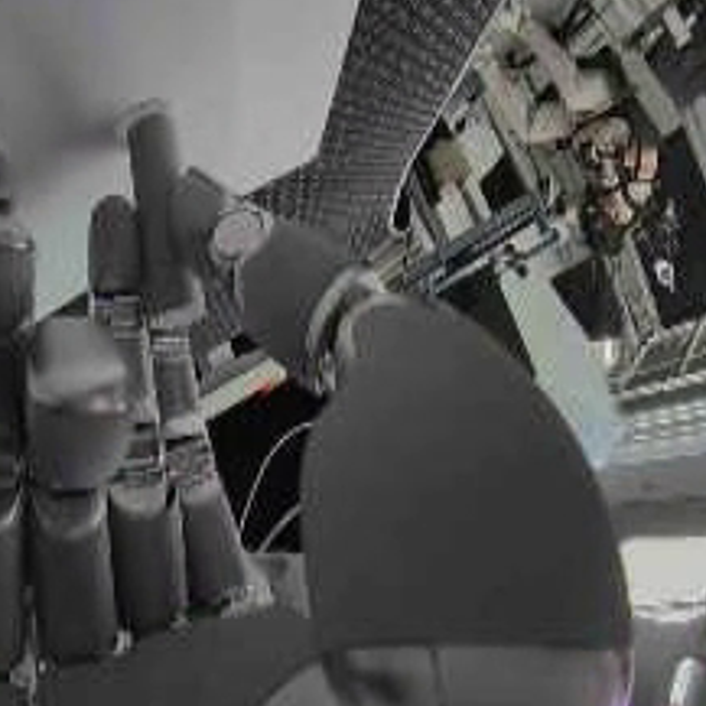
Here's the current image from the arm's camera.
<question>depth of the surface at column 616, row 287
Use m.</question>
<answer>about 2.710m</answer>
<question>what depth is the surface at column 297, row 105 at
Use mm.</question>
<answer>about 174mm</answer>
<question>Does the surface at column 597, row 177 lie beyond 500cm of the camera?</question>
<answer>no</answer>
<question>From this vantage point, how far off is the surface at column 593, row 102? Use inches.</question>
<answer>about 76.9in</answer>
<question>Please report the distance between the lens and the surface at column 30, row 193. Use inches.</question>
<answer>about 4.1in</answer>
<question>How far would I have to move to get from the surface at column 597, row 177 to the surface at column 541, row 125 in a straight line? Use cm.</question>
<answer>about 52.5cm</answer>
